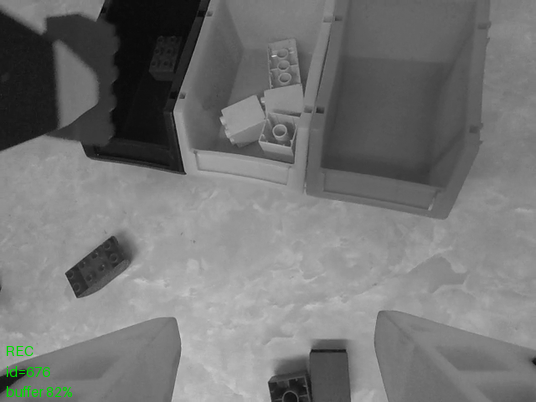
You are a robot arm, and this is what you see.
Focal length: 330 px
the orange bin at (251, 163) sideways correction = Left 0.019 metres
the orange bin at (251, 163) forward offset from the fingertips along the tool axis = 0.215 metres
